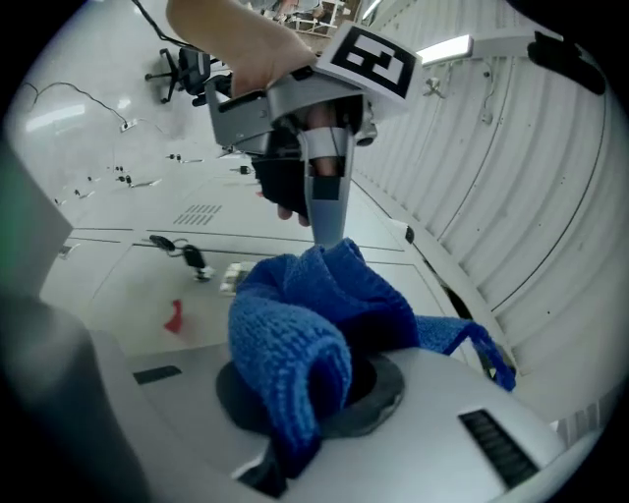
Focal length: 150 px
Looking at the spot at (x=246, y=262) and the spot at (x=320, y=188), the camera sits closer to the spot at (x=320, y=188).
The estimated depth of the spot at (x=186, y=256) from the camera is 0.110 m.
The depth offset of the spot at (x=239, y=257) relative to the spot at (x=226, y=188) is -0.137 m.
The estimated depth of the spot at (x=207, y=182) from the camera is 0.309 m.
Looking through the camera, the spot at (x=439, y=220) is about 1.132 m away.
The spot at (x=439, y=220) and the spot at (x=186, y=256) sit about 1.658 m from each other.
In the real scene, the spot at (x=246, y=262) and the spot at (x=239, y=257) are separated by 0.012 m, point to point.
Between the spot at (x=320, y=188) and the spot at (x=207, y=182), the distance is 0.371 m.
